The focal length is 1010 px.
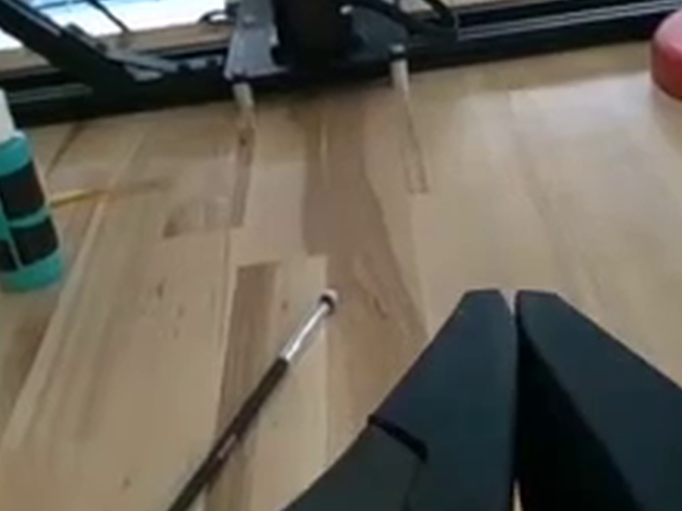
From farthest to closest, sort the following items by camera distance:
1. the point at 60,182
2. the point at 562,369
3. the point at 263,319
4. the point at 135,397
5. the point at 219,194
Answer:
the point at 60,182 > the point at 219,194 > the point at 263,319 > the point at 135,397 > the point at 562,369

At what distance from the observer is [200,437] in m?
0.41

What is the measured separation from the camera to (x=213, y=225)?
55.2cm

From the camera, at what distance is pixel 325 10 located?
2.233 feet

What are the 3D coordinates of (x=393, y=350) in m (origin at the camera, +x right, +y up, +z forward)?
(0.023, -0.039, 0.433)

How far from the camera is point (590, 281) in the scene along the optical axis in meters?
0.45

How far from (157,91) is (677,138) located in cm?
35.4

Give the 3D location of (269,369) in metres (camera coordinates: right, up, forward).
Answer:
(-0.029, -0.046, 0.431)

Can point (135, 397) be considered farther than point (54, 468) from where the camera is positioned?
Yes

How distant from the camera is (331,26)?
2.251 ft

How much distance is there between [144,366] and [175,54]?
1.140 ft

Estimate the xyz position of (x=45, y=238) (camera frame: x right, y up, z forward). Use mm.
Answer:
(-146, 10, 519)

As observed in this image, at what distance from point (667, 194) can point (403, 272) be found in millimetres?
143

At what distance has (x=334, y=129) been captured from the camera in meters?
0.64

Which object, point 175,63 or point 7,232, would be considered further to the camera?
point 175,63

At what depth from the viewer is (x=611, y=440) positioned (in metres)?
0.07

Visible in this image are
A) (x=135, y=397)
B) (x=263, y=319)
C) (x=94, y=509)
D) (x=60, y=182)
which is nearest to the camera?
(x=94, y=509)

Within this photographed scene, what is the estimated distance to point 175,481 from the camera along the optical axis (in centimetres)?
38.8

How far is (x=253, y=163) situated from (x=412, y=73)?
150mm

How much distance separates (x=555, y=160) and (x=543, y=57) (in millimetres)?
153

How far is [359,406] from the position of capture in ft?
1.33

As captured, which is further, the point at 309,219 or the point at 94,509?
the point at 309,219
